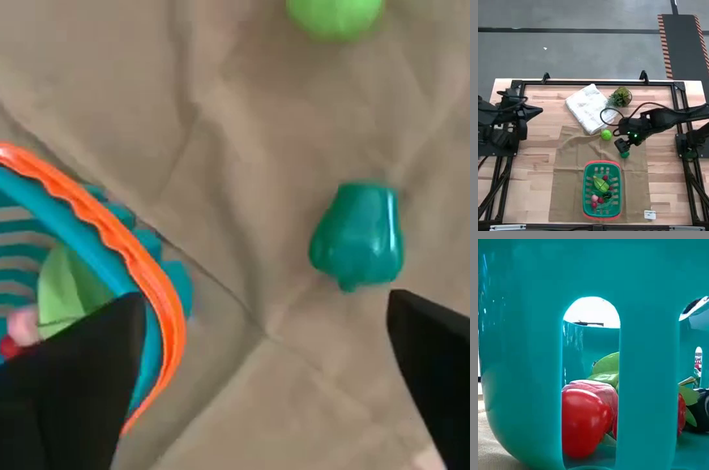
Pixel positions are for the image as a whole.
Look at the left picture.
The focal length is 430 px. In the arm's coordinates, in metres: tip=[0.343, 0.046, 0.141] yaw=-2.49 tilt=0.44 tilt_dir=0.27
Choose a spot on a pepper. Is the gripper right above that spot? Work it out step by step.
Pepper: at (356, 235)
Where the gripper would land: (341, 232)
Gap right in the image ≈ 0.008 m
Gap up in the image ≈ -0.001 m
Image right, in the arm's axes = (cos(yaw), sin(yaw)) = (cos(-2.49), sin(-2.49)) = (-0.795, -0.606)
Image up, in the arm's axes = (-sin(yaw), cos(yaw)) = (0.606, -0.795)
Move = gap right × image right + gap up × image up = 0.008 × (-0.795, -0.606) + (-0.001) × (0.606, -0.795) = (-0.007, -0.004) m
New position = tip + move = (0.343, 0.046) + (-0.007, -0.004) = (0.336, 0.042) m
Distance to move = √((-0.007)² + (-0.004)²) = 0.008 m
Lined up (within 0.02 m)? 0.008 < 0.02, so yes
